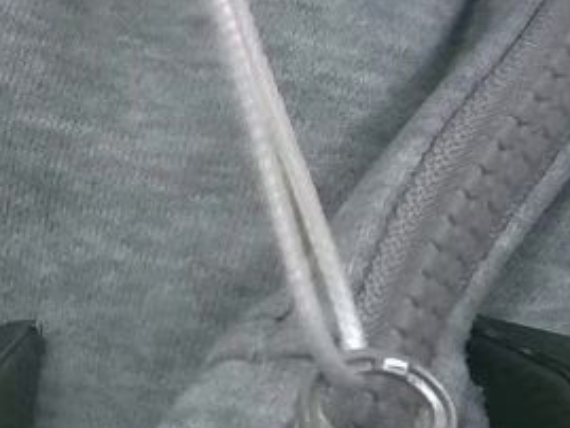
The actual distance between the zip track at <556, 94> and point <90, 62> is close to 2.2 in.
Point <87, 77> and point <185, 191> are 0.7 in apart.
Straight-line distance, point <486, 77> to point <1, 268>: 2.4 in.
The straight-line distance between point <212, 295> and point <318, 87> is 1.2 in.
